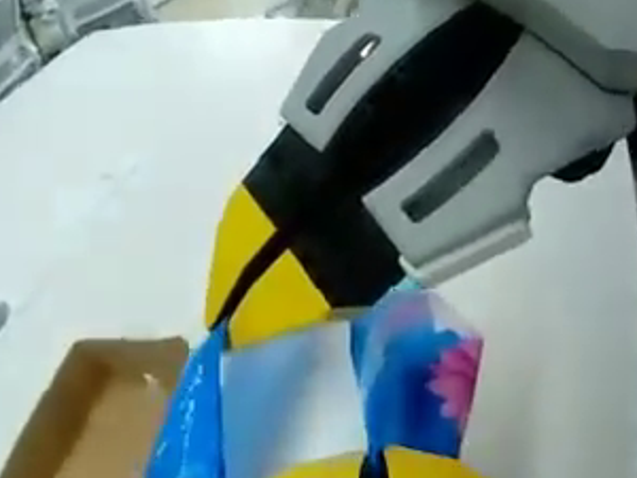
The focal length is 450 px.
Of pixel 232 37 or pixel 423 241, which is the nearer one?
pixel 423 241

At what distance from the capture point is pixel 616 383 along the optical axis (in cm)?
26.7

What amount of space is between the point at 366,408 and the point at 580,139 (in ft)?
0.291

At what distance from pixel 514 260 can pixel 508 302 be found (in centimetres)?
4.5

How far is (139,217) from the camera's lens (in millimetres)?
457

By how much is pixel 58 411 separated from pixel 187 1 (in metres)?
3.993

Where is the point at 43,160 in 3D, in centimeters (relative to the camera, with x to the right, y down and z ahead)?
(-42.1, -11.9, 58.2)

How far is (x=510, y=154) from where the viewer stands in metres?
0.091

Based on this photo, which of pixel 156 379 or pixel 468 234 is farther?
pixel 156 379

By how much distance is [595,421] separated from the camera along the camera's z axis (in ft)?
0.827

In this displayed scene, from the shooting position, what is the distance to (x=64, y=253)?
0.439 metres

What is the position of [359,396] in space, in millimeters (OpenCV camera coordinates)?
(11, 44, 119)

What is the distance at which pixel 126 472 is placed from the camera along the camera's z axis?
0.841ft

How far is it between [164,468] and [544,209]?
390 mm

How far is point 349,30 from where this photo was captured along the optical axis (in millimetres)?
117

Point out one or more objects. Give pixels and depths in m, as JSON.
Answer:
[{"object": "round white table", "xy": [85, 202], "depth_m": 0.490}, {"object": "soft blue tissue pack", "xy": [417, 374], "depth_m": 0.118}]

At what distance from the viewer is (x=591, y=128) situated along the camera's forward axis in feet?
0.263

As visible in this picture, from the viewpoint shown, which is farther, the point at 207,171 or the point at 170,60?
the point at 170,60
